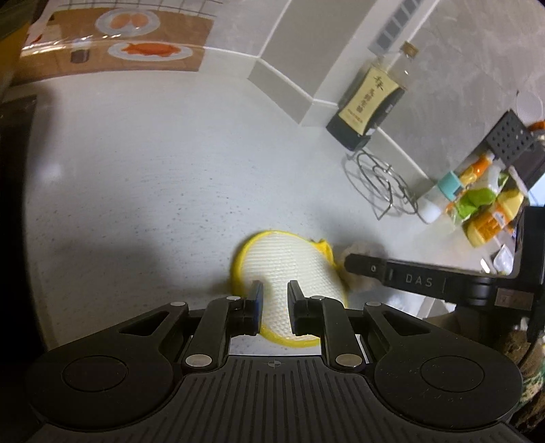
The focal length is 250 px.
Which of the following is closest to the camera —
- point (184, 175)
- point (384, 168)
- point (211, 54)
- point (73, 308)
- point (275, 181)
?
point (73, 308)

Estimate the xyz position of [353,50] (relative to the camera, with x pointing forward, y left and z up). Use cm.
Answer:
(37.3, -14.8, 32.5)

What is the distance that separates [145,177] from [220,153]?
10.4 cm

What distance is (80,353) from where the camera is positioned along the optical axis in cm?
5.0

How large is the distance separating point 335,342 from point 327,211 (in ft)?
0.863

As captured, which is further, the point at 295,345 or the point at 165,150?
the point at 165,150

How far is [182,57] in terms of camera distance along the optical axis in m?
0.383

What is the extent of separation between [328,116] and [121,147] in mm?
411

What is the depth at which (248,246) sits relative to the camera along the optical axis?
0.713 feet

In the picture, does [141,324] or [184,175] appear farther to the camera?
[184,175]

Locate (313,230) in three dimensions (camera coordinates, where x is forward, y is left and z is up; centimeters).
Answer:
(28.6, -4.5, -0.6)

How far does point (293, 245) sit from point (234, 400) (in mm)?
190

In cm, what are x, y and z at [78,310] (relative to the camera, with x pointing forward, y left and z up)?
(12.7, 13.2, -5.7)

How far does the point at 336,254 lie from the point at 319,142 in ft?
0.831

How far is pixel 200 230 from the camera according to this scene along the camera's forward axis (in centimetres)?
21.7

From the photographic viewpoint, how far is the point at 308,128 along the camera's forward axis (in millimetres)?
472

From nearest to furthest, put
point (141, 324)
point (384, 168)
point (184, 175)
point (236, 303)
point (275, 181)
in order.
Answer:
point (141, 324) < point (236, 303) < point (184, 175) < point (275, 181) < point (384, 168)

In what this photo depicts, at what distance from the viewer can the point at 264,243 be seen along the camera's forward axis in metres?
0.224

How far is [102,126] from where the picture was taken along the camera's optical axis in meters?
0.233

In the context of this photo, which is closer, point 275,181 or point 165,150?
point 165,150

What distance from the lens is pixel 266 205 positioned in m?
0.277

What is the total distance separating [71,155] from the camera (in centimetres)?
19.1

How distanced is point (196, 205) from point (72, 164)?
140 mm
